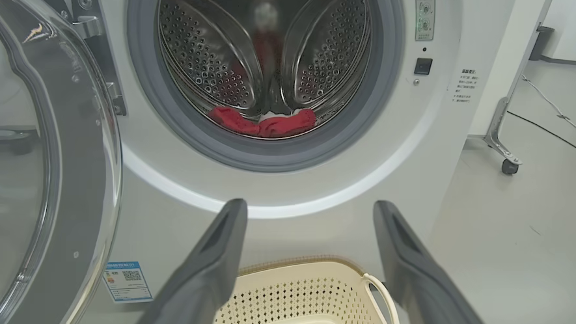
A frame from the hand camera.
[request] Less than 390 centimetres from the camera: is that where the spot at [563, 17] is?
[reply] yep
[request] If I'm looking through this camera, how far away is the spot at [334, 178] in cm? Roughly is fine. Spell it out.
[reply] forty-nine centimetres
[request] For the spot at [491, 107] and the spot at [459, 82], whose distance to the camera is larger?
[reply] the spot at [491, 107]
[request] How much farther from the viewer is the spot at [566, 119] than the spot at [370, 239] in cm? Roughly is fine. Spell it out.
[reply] one hundred centimetres
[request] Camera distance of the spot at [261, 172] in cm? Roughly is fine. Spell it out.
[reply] forty-seven centimetres
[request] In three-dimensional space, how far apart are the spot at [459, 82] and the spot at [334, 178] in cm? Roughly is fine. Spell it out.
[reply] twenty-two centimetres
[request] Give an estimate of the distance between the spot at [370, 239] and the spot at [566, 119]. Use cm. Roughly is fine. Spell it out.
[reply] one hundred seventy centimetres
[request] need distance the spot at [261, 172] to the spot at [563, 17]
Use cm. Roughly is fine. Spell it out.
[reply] three hundred thirty-five centimetres
